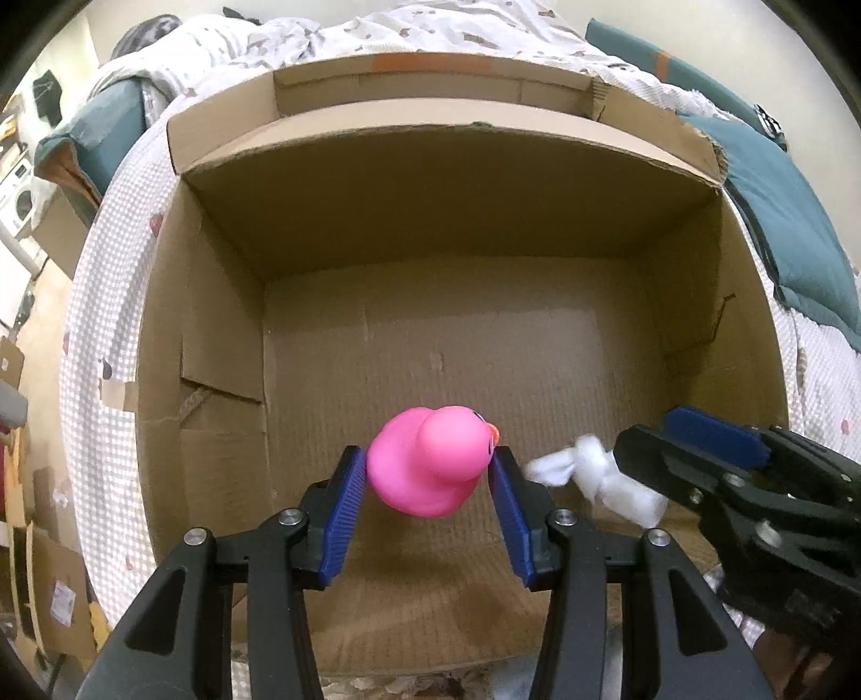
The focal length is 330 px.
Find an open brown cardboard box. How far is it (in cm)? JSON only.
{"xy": [484, 226], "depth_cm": 16.8}
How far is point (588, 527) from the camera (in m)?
0.07
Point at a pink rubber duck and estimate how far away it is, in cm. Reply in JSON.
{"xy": [431, 468], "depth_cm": 10.7}
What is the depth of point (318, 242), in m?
0.16
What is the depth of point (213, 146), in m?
0.12
